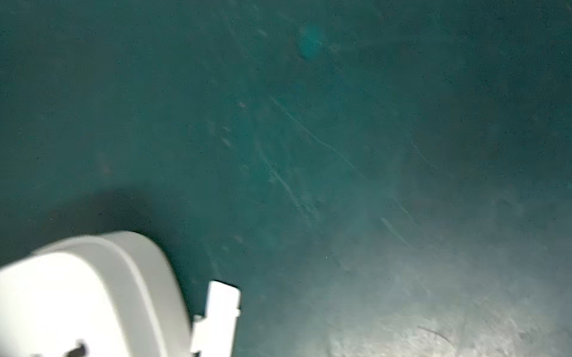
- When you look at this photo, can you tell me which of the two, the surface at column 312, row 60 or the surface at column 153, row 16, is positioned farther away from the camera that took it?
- The surface at column 153, row 16
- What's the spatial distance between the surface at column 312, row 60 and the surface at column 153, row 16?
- 9.6 cm
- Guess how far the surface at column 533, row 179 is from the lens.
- 16.2 cm
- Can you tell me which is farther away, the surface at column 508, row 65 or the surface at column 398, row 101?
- The surface at column 398, row 101
